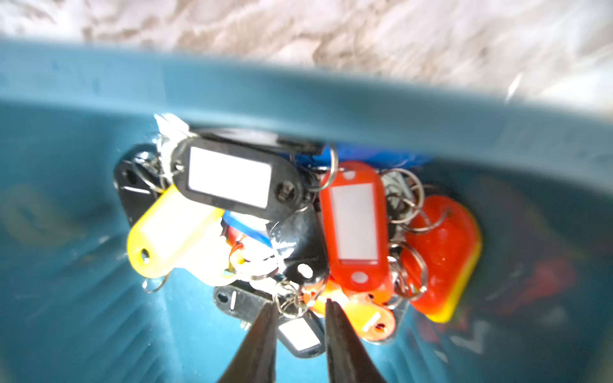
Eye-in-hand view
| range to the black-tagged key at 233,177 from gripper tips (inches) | 2.5 |
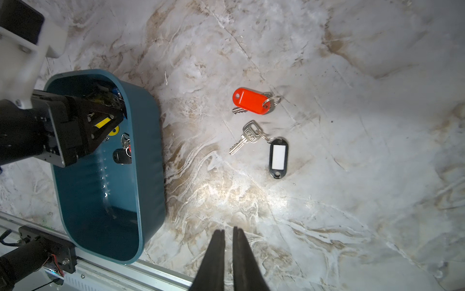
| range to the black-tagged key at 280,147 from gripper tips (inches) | 5.2 |
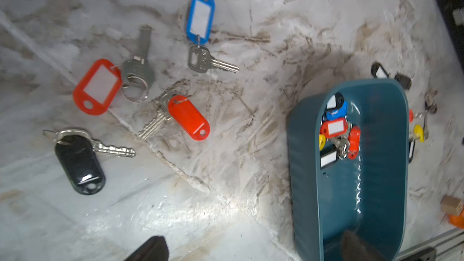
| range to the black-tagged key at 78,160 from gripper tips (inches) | 6.1 |
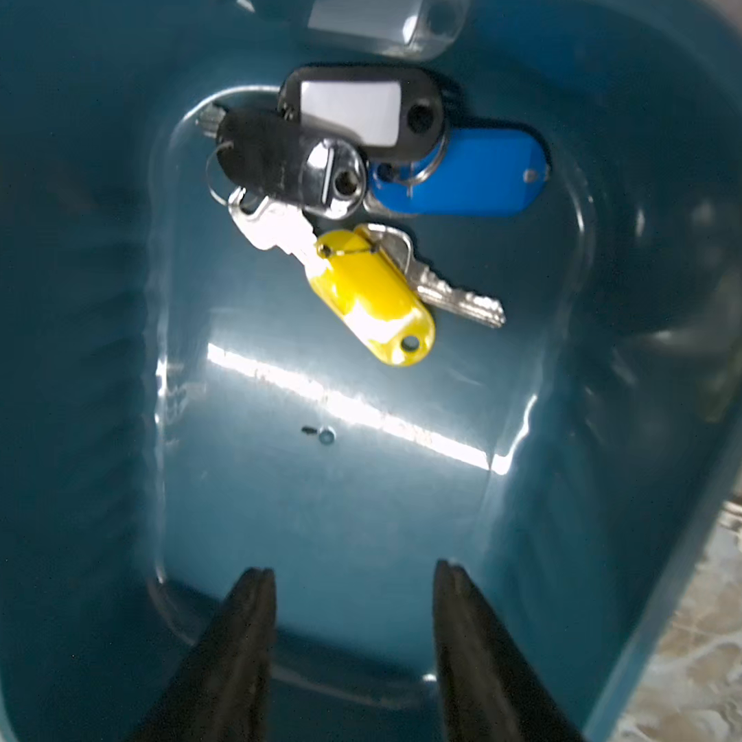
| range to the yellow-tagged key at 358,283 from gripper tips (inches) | 3.0 |
